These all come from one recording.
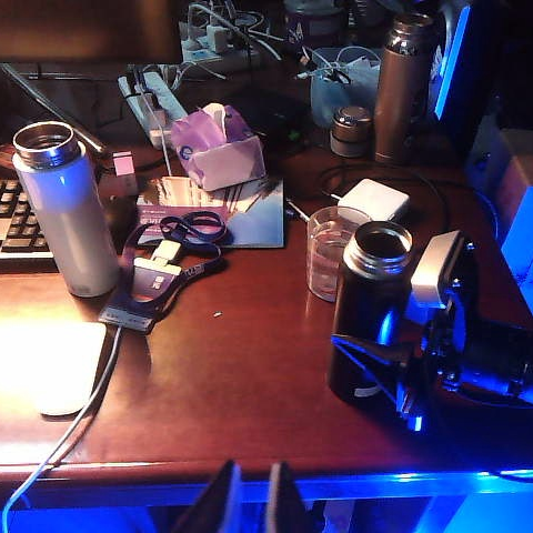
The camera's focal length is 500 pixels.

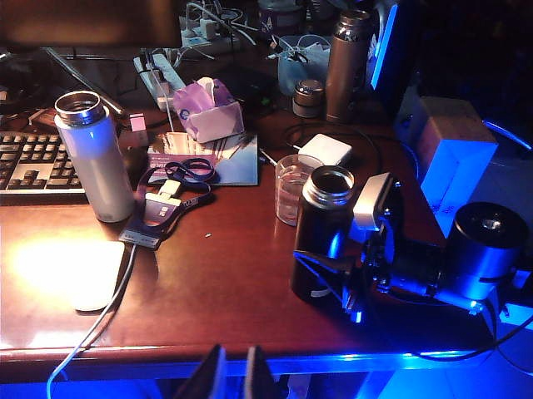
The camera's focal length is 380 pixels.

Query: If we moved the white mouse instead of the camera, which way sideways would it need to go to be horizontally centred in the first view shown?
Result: right
